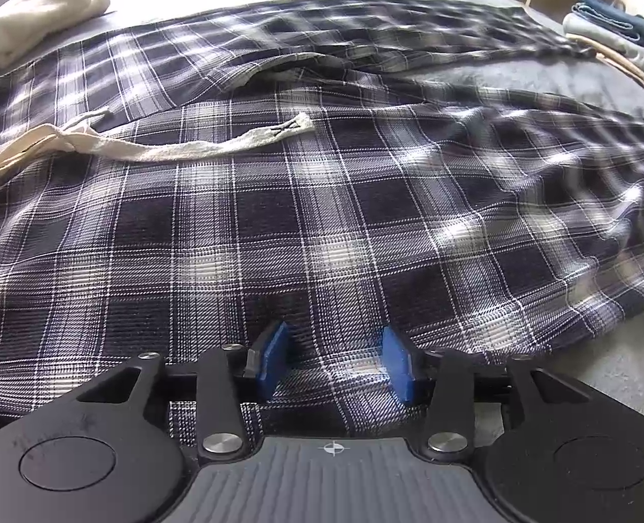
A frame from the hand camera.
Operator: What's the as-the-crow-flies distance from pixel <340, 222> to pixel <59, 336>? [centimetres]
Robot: 14.0 cm
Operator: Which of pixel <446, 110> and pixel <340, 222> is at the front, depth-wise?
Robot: pixel <340, 222>
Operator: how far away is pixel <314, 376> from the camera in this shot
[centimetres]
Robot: 13.7 cm
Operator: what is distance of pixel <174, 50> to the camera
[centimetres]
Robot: 28.8 cm
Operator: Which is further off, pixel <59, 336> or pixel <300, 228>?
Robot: pixel <300, 228>
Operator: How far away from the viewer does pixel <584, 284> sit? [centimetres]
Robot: 16.8 cm
